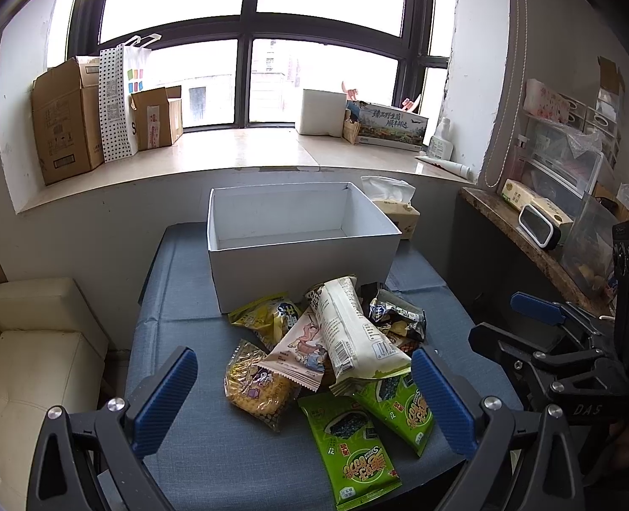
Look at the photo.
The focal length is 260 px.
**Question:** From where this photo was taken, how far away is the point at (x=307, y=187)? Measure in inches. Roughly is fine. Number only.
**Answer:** 20

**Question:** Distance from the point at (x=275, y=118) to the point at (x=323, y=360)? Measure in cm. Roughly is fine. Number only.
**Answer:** 104

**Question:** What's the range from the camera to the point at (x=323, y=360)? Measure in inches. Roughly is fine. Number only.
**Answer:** 10

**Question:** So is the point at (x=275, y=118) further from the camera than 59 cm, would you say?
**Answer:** Yes.

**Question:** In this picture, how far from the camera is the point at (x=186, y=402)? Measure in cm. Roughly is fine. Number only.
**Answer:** 25

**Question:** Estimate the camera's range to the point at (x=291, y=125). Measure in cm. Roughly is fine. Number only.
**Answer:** 101

